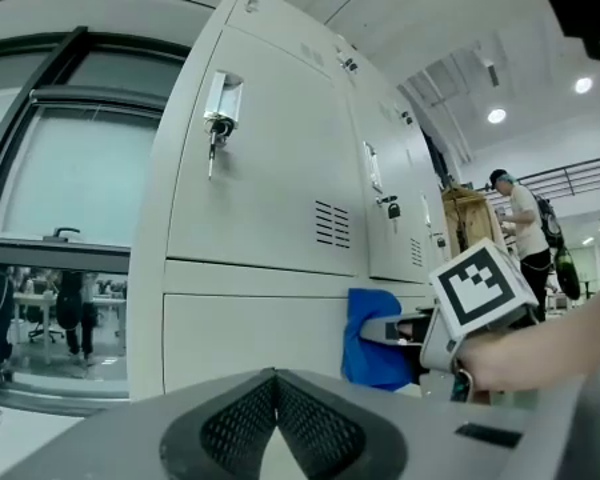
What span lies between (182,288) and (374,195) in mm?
351

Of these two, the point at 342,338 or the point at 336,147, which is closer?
the point at 342,338

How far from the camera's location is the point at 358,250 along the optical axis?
0.31m

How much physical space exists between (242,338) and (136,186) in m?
0.96

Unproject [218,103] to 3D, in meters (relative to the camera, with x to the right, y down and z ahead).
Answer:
(-0.096, -0.174, 0.218)

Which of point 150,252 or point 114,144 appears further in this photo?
point 114,144

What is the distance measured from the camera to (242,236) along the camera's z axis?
20.1 centimetres

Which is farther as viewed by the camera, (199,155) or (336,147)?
(336,147)

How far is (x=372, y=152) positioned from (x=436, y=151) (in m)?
5.44

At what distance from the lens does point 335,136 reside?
35.1cm

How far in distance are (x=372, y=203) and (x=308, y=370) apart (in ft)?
0.97

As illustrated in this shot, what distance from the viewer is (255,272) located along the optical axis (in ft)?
0.66

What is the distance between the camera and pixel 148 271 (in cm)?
14.0

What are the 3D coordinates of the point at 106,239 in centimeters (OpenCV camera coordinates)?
(-79.4, -3.1, 61.5)

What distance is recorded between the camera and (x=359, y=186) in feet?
1.17

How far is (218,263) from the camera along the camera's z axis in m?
0.18

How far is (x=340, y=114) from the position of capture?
389 millimetres

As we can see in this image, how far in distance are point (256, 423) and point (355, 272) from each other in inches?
9.93

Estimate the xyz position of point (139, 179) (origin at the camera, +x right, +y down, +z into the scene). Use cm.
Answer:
(-73.1, -30.9, 75.9)

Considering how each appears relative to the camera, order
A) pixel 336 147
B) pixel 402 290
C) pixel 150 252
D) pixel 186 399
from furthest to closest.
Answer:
pixel 402 290 → pixel 336 147 → pixel 150 252 → pixel 186 399

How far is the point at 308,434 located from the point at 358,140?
45.5 cm

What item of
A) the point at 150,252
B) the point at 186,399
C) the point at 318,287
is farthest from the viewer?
the point at 318,287

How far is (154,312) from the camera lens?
13.4 cm
